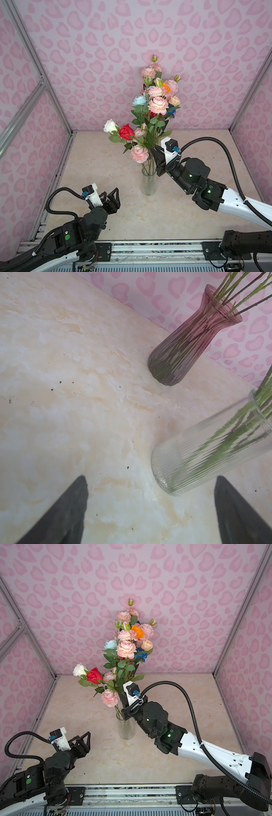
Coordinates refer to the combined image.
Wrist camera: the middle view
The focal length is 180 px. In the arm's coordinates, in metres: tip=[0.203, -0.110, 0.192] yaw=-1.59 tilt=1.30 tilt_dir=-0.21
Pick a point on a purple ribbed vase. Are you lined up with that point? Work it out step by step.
Purple ribbed vase: at (189, 339)
Going straight down, the gripper lands at: (53, 536)
Offset right in the picture: about 0.144 m
Offset up in the picture: about 0.307 m
Picture right, in the arm's axes = (cos(yaw), sin(yaw)) = (cos(-1.59), sin(-1.59)) = (-0.019, -1.000)
Picture up, in the arm's axes = (-sin(yaw), cos(yaw)) = (1.000, -0.019)
Move = offset right * picture right + offset up * picture up = 0.144 * (-0.019, -1.000) + 0.307 * (1.000, -0.019) = (0.304, -0.150) m
New position = tip + move = (0.203, -0.110) + (0.304, -0.150) = (0.507, -0.260) m
Length of the move = sqrt(0.304^2 + (-0.150)^2) = 0.339 m
Lined up (within 0.02 m)? 0.339 >= 0.02, so no
